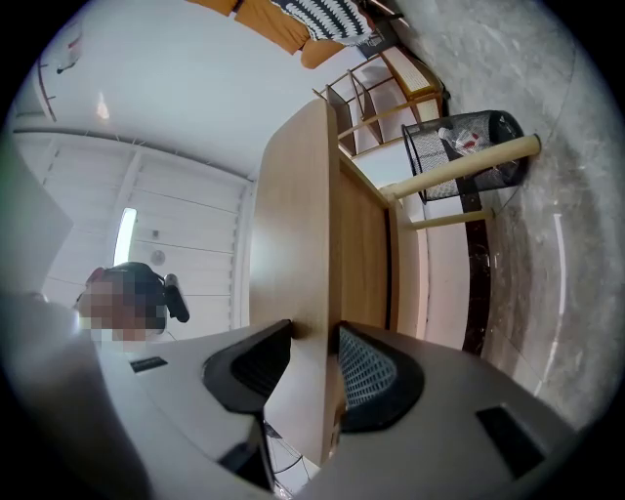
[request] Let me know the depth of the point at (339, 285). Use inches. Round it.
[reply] 4 in.
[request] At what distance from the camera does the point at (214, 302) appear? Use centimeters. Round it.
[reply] 209 cm.
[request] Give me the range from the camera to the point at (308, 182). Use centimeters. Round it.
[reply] 11 cm.
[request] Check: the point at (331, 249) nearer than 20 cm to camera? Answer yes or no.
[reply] Yes.
